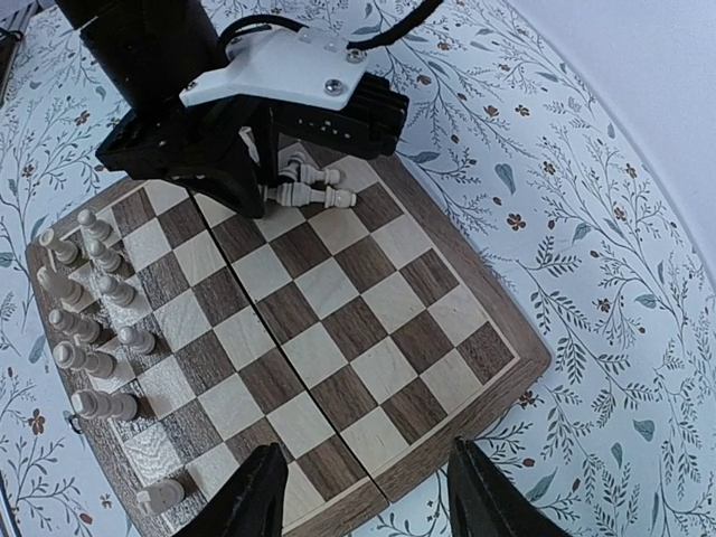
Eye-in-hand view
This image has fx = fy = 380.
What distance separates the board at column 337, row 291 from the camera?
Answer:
23.4 cm
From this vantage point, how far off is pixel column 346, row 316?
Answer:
22.9 cm
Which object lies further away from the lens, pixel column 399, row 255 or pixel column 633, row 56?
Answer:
pixel column 633, row 56
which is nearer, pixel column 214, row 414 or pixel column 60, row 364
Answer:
pixel column 60, row 364
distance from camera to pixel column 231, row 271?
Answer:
23.1 cm
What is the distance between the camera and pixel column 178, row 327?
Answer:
21.5 cm
